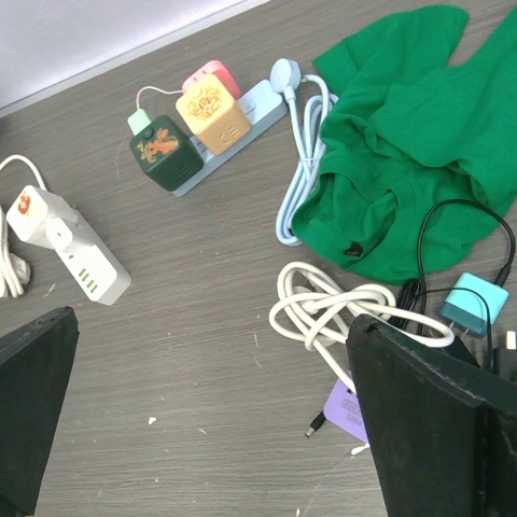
Which has fewer pixel columns between it and the image's left edge: the plug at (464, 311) or the purple power strip? Format: JSON
Answer: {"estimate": "the purple power strip"}
If the image were rotated 90 degrees counterclockwise, would the plug be above or below the purple power strip? Format: JSON
Answer: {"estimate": "above"}
